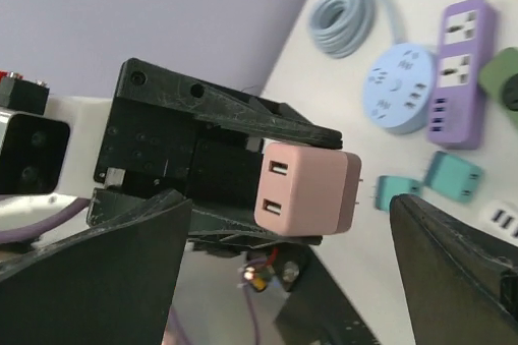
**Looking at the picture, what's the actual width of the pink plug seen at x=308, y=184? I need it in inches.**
1.8

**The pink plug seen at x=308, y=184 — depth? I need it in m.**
0.179

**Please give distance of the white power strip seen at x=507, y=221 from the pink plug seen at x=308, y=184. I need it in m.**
0.250

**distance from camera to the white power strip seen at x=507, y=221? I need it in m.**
0.346

